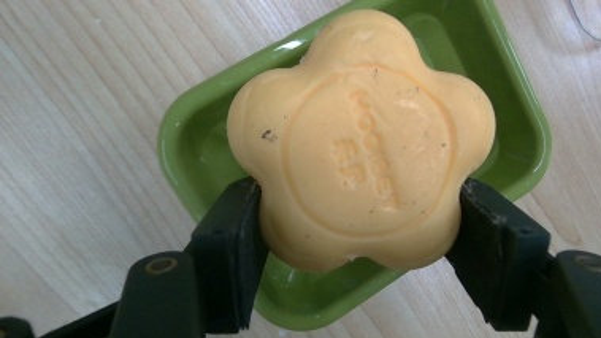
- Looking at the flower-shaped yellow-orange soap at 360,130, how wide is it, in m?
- It measures about 0.052 metres.
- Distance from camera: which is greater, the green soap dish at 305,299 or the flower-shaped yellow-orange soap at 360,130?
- I'd go with the green soap dish.
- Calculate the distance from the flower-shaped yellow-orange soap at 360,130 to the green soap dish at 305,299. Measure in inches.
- They're about 3.3 inches apart.
